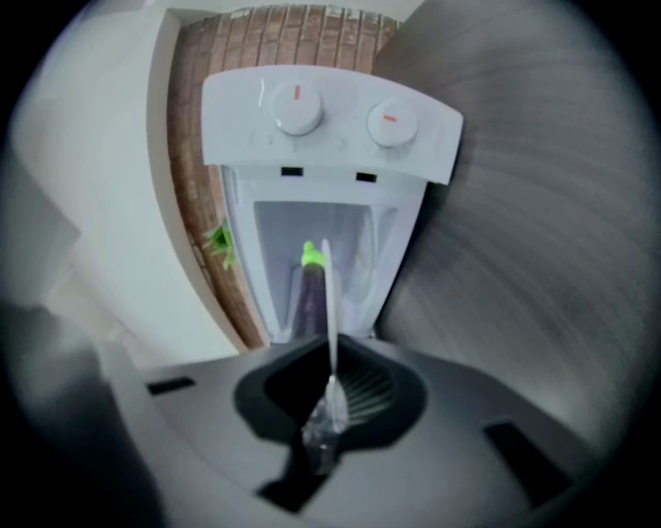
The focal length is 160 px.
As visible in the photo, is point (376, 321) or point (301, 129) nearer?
point (301, 129)

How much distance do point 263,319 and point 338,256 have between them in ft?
1.004

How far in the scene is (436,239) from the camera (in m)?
0.174

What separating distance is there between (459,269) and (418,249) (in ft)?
0.241

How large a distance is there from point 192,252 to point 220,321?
0.418 metres

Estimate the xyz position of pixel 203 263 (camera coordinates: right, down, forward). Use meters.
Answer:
(-0.600, 0.010, 0.602)

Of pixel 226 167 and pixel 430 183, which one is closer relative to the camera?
pixel 226 167

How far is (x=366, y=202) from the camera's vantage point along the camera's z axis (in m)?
0.171

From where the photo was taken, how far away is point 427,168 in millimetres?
124

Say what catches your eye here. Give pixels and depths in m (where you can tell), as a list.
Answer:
- microwave (332,119): 0.093 m
- eggplant (306,294)
- plate (332,310)

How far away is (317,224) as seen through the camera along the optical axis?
0.438m

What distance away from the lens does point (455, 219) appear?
0.143 meters

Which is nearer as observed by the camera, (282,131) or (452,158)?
(282,131)

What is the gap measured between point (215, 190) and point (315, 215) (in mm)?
387

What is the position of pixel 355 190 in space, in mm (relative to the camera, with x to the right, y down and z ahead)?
(25, -78, 162)

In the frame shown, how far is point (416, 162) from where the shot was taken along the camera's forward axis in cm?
12.0

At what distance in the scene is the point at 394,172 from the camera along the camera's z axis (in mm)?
152

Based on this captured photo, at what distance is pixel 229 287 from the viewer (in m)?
0.703
